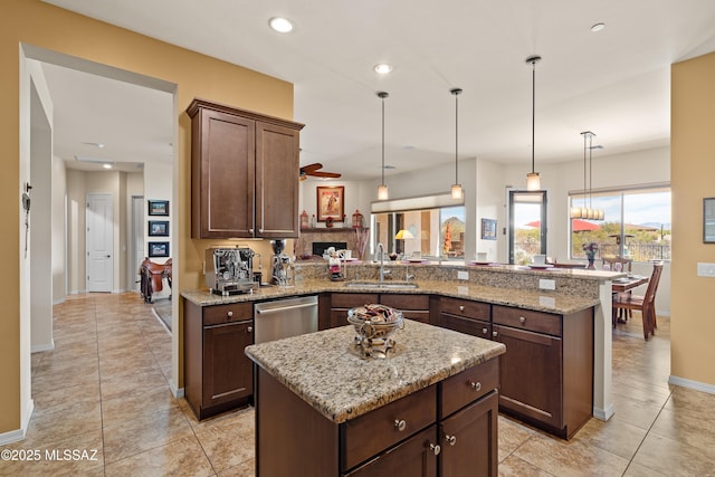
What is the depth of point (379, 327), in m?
1.402
